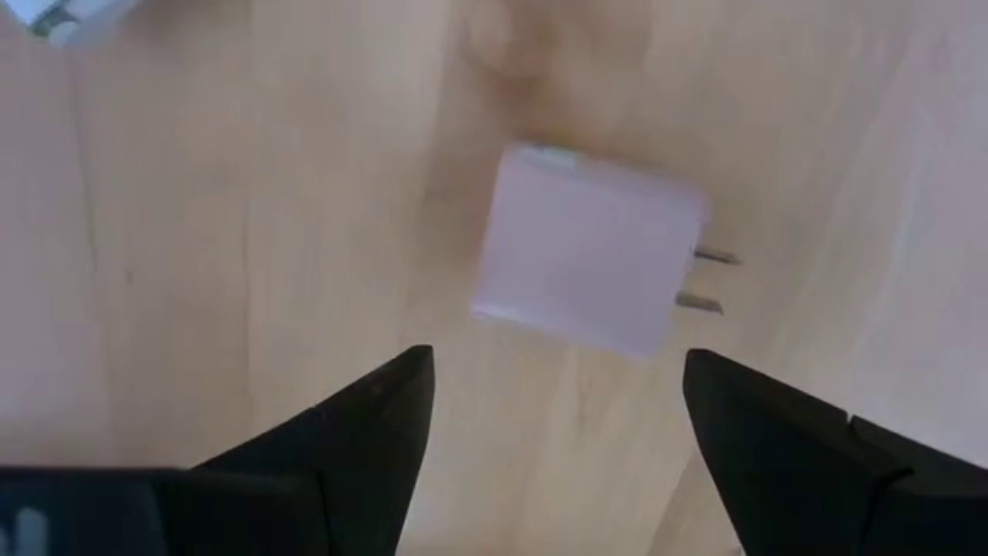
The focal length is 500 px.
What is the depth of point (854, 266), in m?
0.120
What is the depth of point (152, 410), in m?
0.151
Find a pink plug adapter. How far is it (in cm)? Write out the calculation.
Pixel: (590, 269)
Opposite edges: (584, 343), (631, 170)
Size in pixels = sqrt((631 - 584)**2 + (343 - 170)**2) = 179 px
True size ~ 3.4 cm
Distance = focal length * true size / size in pixels = 500 * 3.4 / 179 = 9.5 cm
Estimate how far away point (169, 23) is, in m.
0.117
